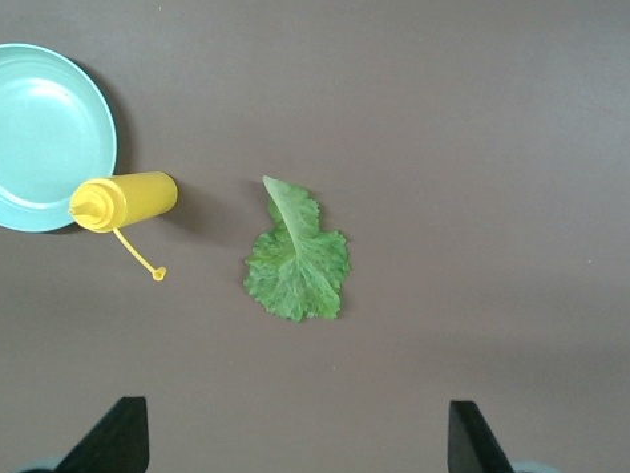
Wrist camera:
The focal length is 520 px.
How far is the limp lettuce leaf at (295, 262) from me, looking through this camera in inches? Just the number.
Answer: 22.3
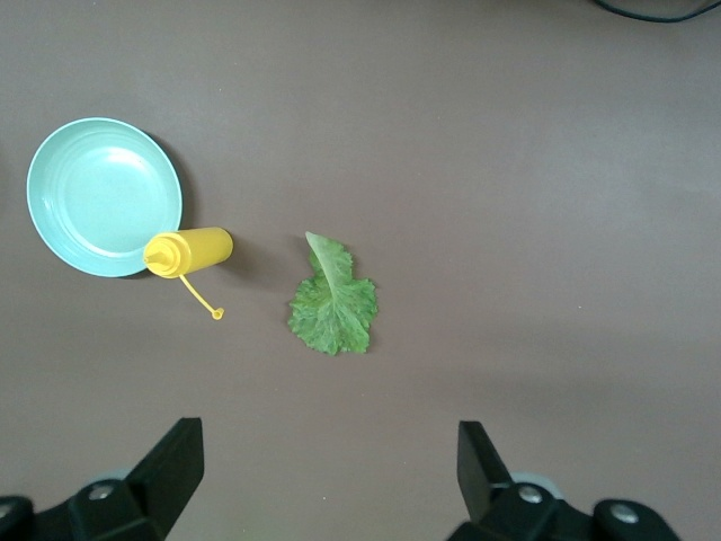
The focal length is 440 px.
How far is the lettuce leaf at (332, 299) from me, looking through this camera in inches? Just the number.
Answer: 22.2
